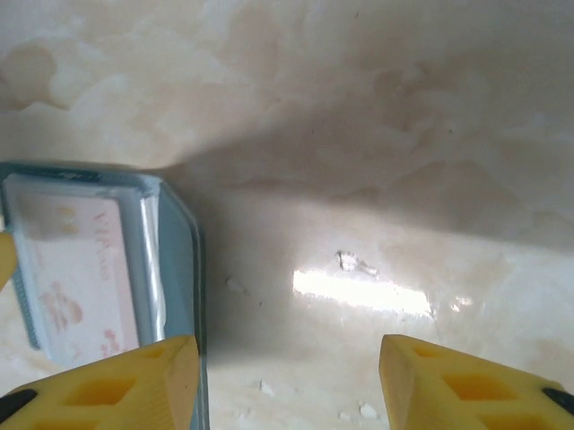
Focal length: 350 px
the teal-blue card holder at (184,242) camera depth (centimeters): 15
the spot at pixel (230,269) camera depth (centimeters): 15
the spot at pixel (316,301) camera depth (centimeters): 15
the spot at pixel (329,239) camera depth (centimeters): 14
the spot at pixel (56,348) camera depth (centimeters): 18
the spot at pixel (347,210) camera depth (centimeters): 13
